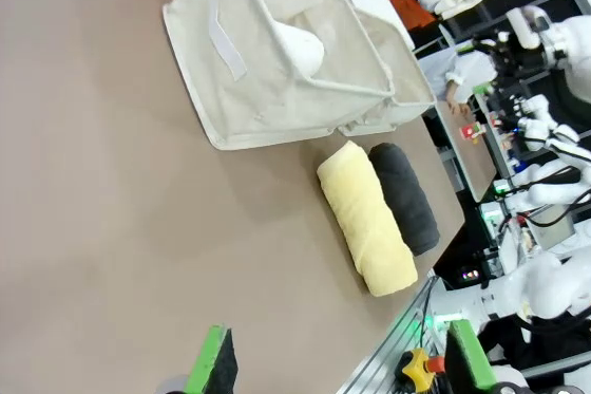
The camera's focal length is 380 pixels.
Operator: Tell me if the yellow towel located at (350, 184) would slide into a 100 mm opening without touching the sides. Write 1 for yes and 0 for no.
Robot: 1
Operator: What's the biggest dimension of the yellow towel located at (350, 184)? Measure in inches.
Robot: I make the yellow towel located at (350, 184) about 8.2 in.
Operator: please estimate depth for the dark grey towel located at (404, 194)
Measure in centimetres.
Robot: Its depth is about 66.1 cm.
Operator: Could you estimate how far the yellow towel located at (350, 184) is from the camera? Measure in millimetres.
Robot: About 528 mm.
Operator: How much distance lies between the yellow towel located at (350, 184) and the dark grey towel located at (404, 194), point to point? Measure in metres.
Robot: roughly 0.166 m
